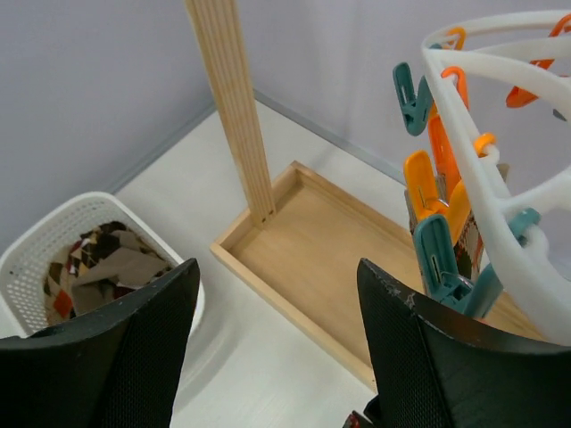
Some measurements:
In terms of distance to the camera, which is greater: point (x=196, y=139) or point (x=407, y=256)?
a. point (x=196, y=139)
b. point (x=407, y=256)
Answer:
a
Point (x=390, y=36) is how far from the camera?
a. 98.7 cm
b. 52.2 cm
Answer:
b
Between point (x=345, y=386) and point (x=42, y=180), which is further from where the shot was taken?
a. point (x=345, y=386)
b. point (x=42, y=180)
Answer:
b
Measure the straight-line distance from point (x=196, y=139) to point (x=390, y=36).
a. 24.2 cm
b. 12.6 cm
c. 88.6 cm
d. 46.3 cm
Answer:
d
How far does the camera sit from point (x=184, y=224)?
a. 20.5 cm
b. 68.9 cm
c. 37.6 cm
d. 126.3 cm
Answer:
b
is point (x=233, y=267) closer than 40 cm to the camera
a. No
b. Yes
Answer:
a
